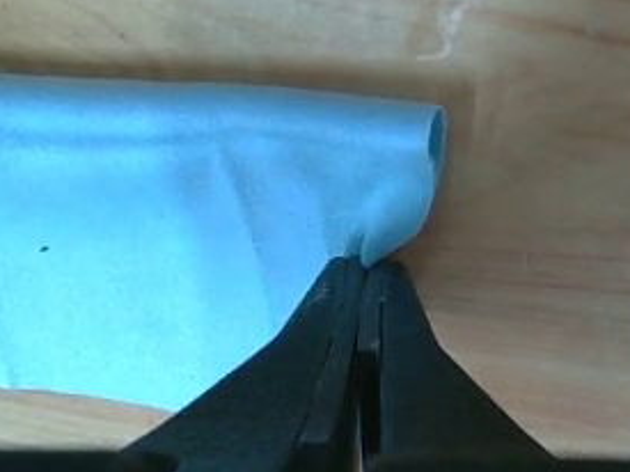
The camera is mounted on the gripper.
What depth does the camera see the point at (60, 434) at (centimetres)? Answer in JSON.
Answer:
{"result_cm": 20.4}
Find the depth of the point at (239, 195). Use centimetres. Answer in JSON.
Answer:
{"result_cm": 14.7}
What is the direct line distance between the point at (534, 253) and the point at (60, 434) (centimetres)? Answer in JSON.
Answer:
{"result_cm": 11.0}
